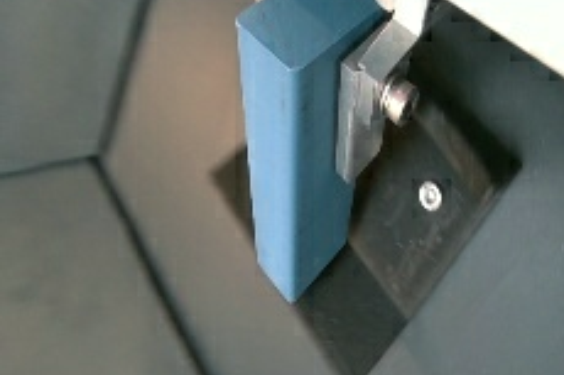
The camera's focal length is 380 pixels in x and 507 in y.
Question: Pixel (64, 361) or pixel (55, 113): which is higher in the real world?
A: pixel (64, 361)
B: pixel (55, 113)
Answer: A

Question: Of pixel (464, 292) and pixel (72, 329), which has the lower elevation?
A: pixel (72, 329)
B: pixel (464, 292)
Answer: B

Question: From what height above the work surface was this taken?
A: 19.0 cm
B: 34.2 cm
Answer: A

